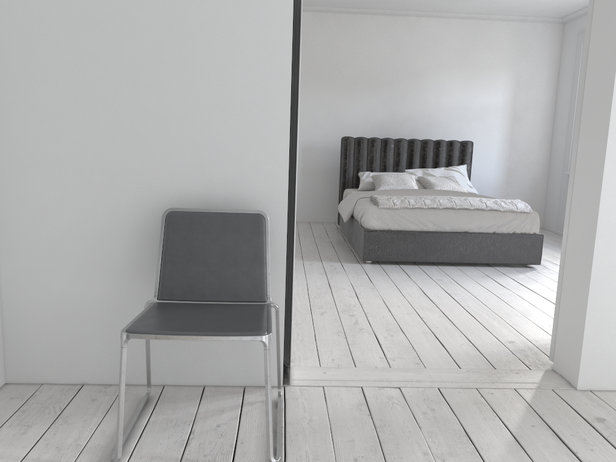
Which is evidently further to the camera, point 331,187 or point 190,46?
point 331,187

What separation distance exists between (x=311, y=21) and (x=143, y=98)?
5.26 m

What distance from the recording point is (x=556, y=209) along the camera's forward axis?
280 inches

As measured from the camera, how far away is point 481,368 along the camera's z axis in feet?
8.62

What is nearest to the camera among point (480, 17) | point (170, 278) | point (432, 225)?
point (170, 278)

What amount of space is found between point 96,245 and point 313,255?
3047 millimetres

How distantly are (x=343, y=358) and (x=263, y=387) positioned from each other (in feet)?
1.68

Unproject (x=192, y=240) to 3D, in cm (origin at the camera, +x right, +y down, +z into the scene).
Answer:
(-45, 4, 210)

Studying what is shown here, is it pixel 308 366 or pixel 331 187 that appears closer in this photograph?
pixel 308 366

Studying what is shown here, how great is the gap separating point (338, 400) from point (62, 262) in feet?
4.25

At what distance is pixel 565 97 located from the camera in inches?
273

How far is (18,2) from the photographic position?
6.76 ft

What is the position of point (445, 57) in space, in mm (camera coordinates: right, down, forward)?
(1812, -2263, 7031)

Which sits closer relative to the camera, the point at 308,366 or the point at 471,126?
the point at 308,366

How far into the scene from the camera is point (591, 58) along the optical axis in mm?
2388

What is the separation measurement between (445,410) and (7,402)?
1.77m

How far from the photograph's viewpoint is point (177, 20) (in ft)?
6.88

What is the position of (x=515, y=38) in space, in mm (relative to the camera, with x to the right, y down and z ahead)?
(2740, -2517, 7033)

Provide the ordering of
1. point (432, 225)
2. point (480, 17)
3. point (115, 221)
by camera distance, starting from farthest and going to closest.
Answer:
point (480, 17) → point (432, 225) → point (115, 221)

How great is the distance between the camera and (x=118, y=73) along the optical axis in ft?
6.96

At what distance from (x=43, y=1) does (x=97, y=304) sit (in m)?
1.23

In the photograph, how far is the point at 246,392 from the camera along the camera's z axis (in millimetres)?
2293

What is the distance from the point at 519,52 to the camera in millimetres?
7063
